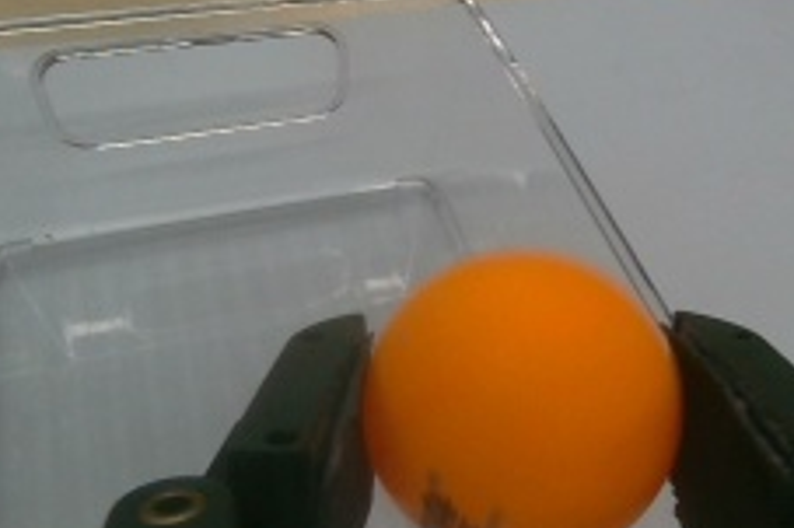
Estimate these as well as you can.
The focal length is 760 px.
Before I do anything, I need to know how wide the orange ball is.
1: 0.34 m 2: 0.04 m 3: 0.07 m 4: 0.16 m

2

